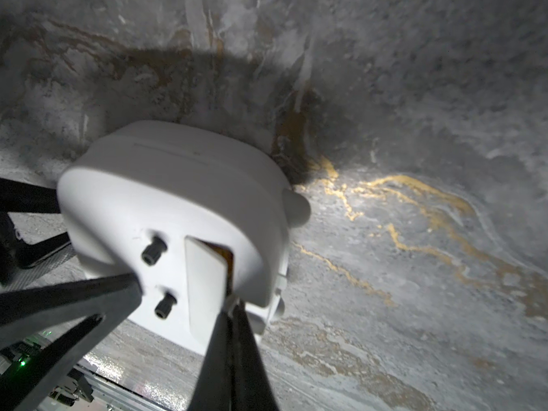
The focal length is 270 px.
The white slot cover located at column 205, row 285 left of the gripper? (yes/no)

yes

how far sideways is the battery located at column 226, row 258 from the tool tip

left by 0.004 m

How far vertically does the battery located at column 226, row 258 sit from the gripper's forward line, in the gripper's own frame?

up by 0.026 m

